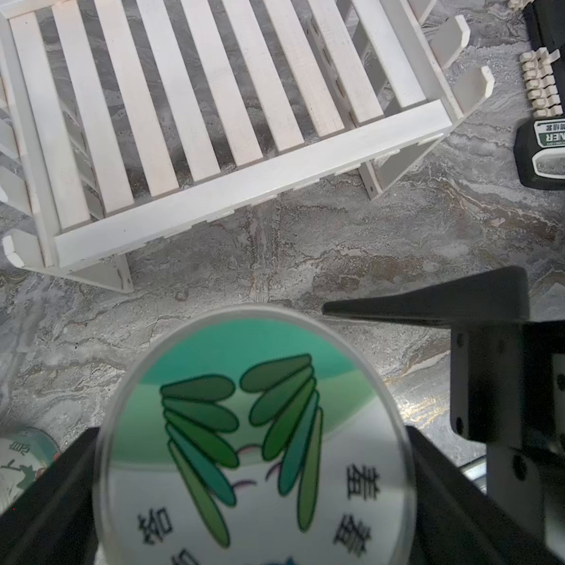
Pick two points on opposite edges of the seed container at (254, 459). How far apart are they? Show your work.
Physical size ≈ 8.2 cm
Edge pixels: (98, 437), (408, 437)
Size in the image = 408 − 98 = 310 px
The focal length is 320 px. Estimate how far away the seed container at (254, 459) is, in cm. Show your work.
Depth = focal length × physical size / size in the image = 320 × 8.2 / 310 = 8.5 cm
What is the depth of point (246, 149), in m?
0.22
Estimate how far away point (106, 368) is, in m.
0.32
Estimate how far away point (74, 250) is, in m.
0.20
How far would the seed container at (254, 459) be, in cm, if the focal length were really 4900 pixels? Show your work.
Depth = focal length × physical size / size in the image = 4900 × 8.2 / 310 = 129.6 cm
